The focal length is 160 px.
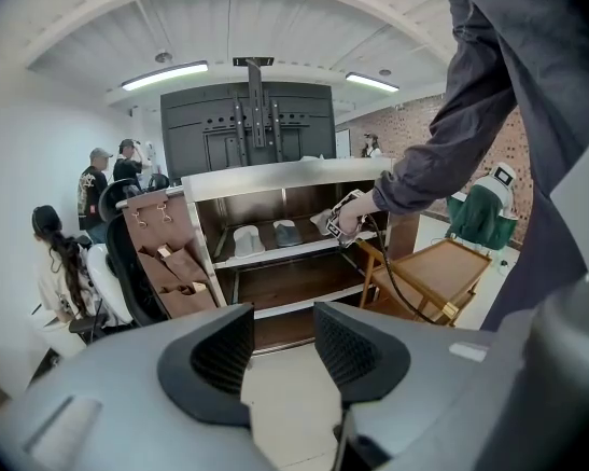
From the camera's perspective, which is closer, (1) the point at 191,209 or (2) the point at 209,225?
(1) the point at 191,209

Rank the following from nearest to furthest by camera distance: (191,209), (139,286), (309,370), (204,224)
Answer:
1. (191,209)
2. (204,224)
3. (139,286)
4. (309,370)

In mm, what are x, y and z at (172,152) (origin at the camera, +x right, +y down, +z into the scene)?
(-758, -515, 787)

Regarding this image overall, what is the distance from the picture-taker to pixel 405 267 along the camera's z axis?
0.614 meters

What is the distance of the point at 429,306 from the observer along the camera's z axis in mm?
419

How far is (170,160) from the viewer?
2.630ft

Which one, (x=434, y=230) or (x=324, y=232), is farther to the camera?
(x=434, y=230)

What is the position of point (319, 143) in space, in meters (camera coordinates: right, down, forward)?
(0.181, -0.648, 1.046)

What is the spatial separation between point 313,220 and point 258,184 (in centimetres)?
41.9

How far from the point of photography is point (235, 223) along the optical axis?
90.0 cm

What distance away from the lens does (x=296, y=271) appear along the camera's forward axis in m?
0.964

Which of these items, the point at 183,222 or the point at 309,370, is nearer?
the point at 183,222

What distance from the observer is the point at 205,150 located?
0.841 meters

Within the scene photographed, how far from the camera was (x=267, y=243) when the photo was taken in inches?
25.42

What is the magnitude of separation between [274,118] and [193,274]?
892 mm

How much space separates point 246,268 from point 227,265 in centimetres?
48.1

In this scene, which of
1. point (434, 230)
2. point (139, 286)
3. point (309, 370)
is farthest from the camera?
point (434, 230)

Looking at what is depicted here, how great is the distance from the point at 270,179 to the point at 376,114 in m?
4.615

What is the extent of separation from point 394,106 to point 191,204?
14.808ft

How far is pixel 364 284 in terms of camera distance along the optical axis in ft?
1.949

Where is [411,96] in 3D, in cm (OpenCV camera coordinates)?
(250.0, -284.7, 229.8)

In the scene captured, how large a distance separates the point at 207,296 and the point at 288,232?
0.409 metres

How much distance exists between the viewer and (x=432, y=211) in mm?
2780
